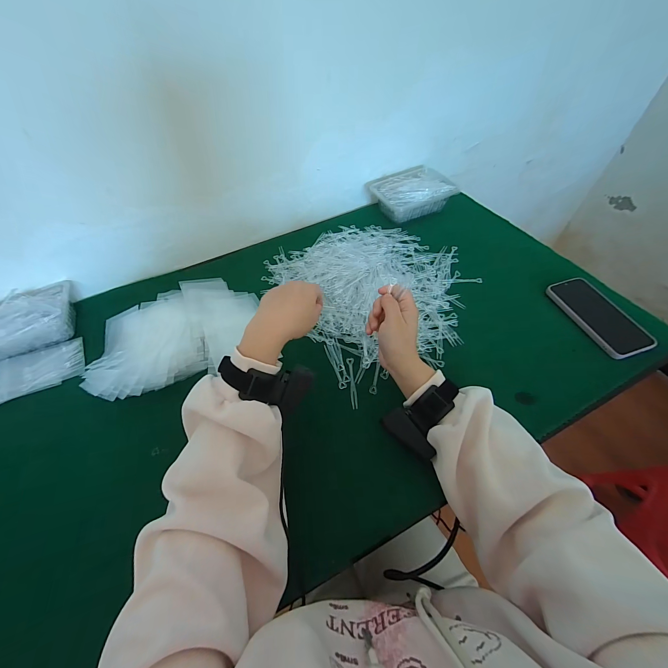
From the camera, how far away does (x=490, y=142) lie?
75.4 cm

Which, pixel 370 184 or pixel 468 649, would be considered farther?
pixel 370 184

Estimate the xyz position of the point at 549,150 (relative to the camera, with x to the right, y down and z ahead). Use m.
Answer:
(0.666, -0.567, 0.884)

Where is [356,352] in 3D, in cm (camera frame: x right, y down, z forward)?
(3.7, 3.0, 47.6)

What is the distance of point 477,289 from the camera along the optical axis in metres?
0.544

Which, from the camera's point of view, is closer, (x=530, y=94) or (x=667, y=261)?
(x=530, y=94)

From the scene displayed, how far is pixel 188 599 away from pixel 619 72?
134.3cm

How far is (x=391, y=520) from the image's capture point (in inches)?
13.70

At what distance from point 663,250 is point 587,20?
0.885 metres

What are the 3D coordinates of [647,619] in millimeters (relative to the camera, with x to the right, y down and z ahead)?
(217, 198, 198)

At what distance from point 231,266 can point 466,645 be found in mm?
653

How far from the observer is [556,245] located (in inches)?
53.40

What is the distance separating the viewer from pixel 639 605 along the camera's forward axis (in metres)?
0.206

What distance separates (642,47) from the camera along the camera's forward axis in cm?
69.8

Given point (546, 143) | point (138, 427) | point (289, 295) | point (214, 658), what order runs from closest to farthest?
point (214, 658), point (289, 295), point (138, 427), point (546, 143)

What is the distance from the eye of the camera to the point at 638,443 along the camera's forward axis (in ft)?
3.554

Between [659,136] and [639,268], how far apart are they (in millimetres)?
459

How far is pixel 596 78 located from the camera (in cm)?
72.9

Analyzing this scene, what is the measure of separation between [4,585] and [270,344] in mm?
543

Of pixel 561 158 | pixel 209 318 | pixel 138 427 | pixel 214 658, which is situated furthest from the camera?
pixel 561 158

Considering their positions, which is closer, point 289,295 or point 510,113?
point 289,295

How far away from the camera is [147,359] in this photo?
0.453 m

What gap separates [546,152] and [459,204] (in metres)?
0.446
